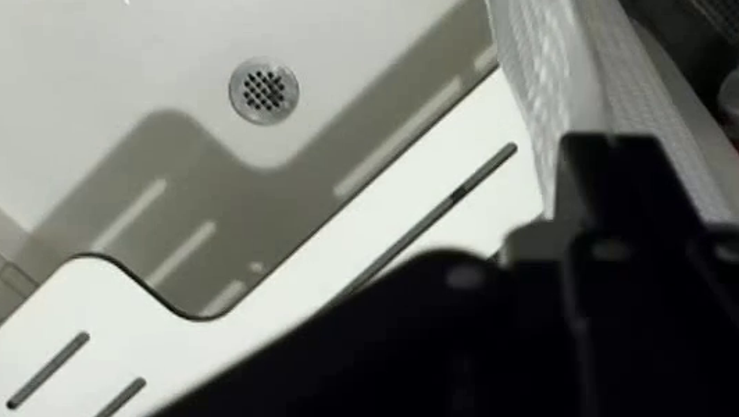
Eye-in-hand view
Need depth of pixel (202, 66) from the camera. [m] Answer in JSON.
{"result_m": 1.716}
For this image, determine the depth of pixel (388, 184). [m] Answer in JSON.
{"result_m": 1.234}
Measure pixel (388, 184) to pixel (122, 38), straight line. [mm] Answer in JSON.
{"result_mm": 686}
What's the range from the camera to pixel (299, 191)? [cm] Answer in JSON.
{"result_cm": 180.2}
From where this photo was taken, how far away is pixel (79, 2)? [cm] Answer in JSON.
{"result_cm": 168.0}
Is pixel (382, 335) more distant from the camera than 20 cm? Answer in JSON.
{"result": false}
